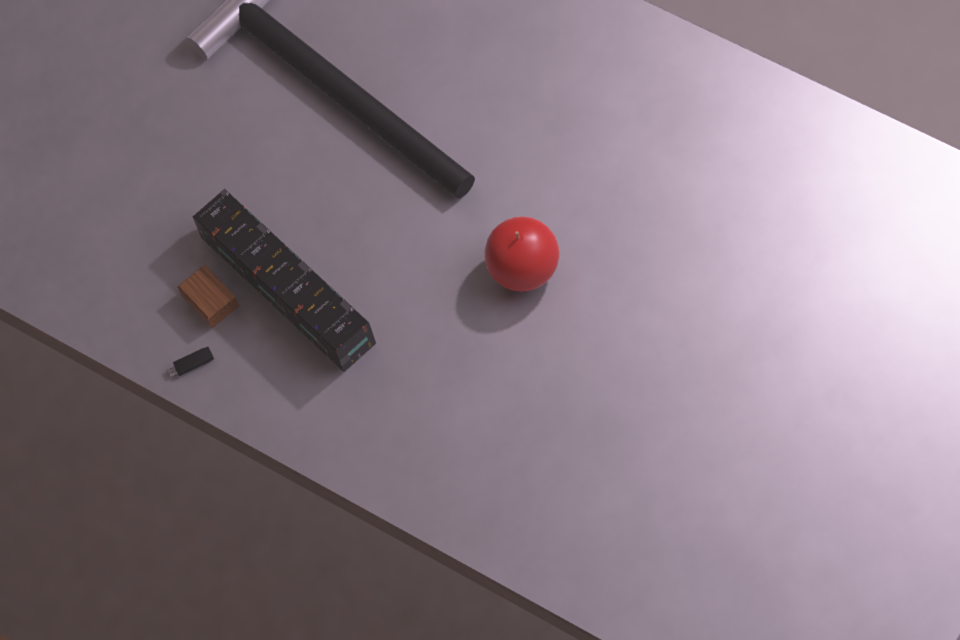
From the viewpoint of this photo, the plug at (x=191, y=362) is 2.83 m away.
As the crow flies, the plug at (x=191, y=362) to the box at (x=284, y=280) is 0.11 m.
From point (x=429, y=126) to the block at (x=208, y=296) it is 0.26 m.
The z-distance from the camera to the box at (x=284, y=280) is 2.81 m.
The distance of point (x=437, y=176) from point (x=351, y=356) is about 0.18 m.
The Euclidean distance from point (x=541, y=598) to point (x=273, y=248) measures 0.39 m.
Point (x=312, y=83) and point (x=416, y=537) are 0.45 m apart.
